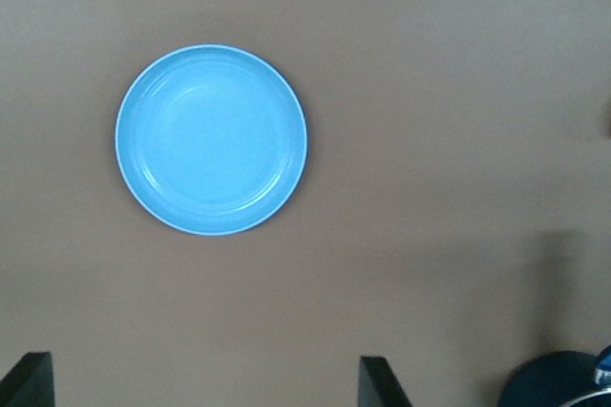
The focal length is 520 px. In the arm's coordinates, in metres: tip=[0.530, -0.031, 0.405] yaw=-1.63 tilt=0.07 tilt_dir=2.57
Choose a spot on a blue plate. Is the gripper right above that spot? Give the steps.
Blue plate: pixel (210, 122)
Spot straight below the gripper: (244, 168)
Error right in the image ≈ -0.036 m
Error up in the image ≈ 0.050 m
Image right, in the arm's axes = (cos(yaw), sin(yaw)) = (cos(-1.63), sin(-1.63)) = (-0.059, -0.998)
Image up, in the arm's axes = (-sin(yaw), cos(yaw)) = (0.998, -0.059)
Move = error right × image right + error up × image up = -0.036 × (-0.059, -0.998) + 0.050 × (0.998, -0.059) = (0.052, 0.033) m
Target = tip + move = (0.530, -0.031) + (0.052, 0.033) = (0.582, 0.002) m
Distance to move = √(0.052² + 0.033²) = 0.062 m
Lined up (within 0.02 m)? 0.062 ≥ 0.02, so no
